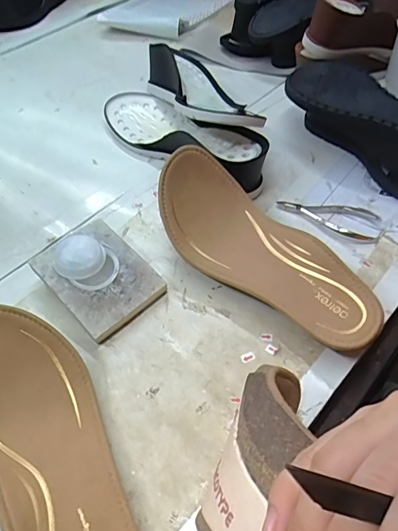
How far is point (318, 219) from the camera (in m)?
0.42
